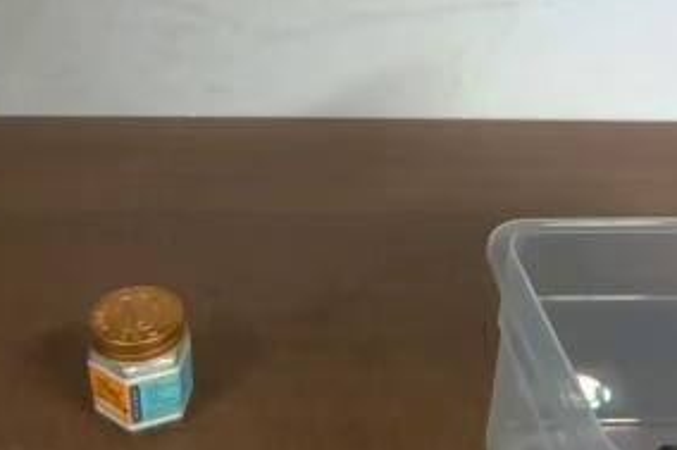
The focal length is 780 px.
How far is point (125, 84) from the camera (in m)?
0.626
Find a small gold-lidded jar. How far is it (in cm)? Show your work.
Pixel: (141, 339)
Edge pixels: (140, 286), (140, 429)
Apparent size = 429 - 286 = 143 px
True size: about 6.1 cm
Distance = focal length * true size / apparent size = 780 * 6.1 / 143 = 33.3 cm
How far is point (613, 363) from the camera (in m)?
0.318
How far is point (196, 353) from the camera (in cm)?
38.2
